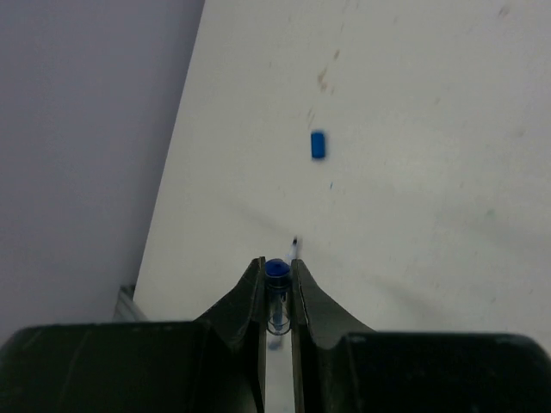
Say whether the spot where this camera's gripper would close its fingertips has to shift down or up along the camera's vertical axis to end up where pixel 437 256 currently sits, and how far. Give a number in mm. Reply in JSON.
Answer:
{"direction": "down", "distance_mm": 22}

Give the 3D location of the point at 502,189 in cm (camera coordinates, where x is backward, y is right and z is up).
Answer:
(-27.3, 17.9, 1.8)

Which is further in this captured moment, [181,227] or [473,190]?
[181,227]

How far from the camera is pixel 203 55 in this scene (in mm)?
557

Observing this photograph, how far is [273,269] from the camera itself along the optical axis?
0.128 m

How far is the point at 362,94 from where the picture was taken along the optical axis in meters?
0.362

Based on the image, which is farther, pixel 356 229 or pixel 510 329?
pixel 356 229

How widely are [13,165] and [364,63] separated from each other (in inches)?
19.93

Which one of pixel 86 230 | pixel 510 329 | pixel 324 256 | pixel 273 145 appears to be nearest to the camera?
pixel 510 329

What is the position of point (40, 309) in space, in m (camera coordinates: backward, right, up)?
(-0.588, -0.425, -0.171)

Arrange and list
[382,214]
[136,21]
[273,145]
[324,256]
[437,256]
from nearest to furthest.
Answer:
[437,256]
[382,214]
[324,256]
[273,145]
[136,21]

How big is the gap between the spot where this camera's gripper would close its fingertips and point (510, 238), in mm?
218

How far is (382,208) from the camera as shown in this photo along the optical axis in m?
0.339

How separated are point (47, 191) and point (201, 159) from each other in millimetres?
248

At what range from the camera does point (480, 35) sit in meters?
0.291

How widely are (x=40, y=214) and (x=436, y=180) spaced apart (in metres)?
0.575

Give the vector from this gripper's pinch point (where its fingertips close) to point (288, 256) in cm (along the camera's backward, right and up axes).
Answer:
(-25.8, 0.9, -3.6)

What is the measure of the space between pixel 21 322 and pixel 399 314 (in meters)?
0.619

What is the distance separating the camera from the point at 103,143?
565mm

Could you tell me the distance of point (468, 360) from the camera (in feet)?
0.105

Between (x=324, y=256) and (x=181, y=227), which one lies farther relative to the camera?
(x=181, y=227)

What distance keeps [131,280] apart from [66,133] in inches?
12.48

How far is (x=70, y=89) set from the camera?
50.5 centimetres

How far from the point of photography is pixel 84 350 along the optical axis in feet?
0.107

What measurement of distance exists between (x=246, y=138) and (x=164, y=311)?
1.099ft

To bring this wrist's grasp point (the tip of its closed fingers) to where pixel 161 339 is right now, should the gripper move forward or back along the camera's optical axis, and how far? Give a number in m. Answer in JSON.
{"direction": "back", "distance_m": 0.116}

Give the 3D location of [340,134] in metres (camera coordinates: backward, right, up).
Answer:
(-0.377, 0.064, 0.086)
